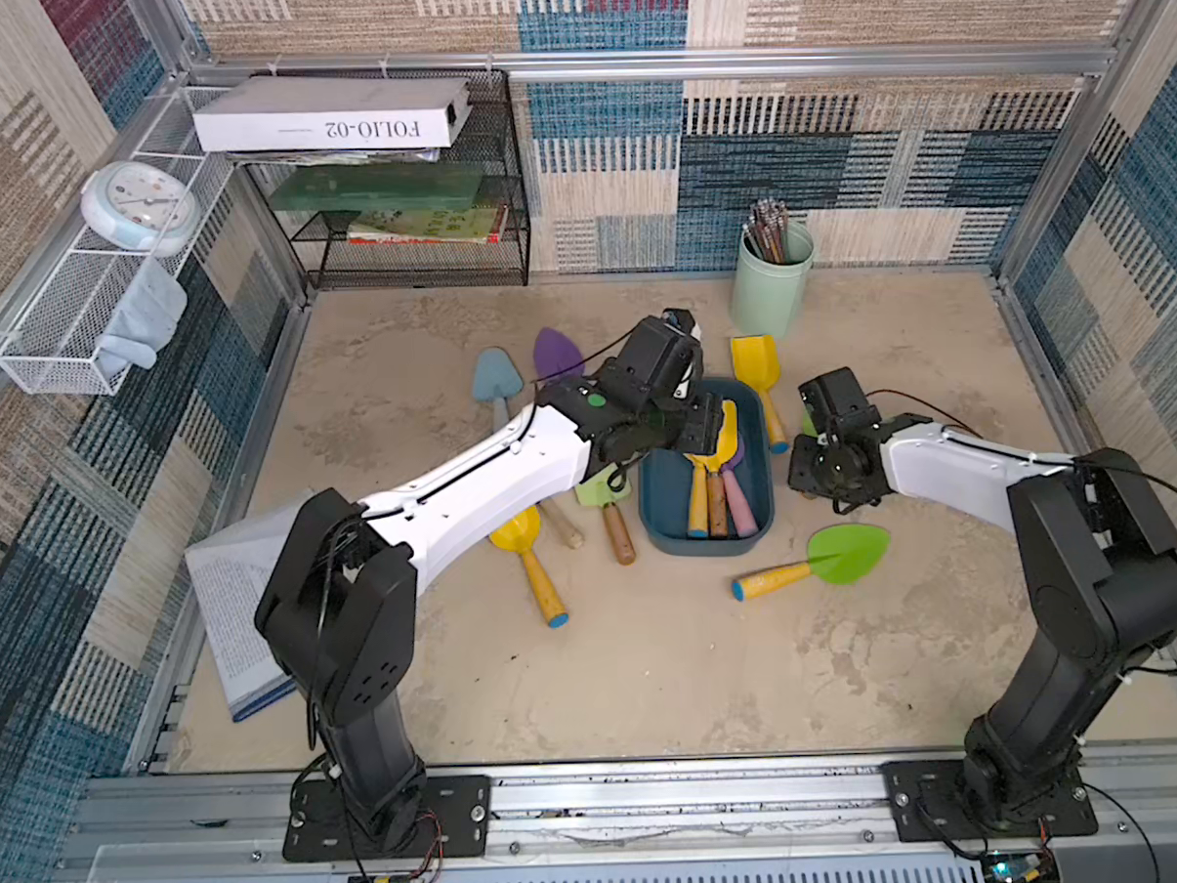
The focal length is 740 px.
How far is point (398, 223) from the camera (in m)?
1.022
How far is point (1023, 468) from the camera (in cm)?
55.7
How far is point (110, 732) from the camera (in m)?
0.812
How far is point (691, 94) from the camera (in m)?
1.023
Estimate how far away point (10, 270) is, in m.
0.689
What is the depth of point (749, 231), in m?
1.064
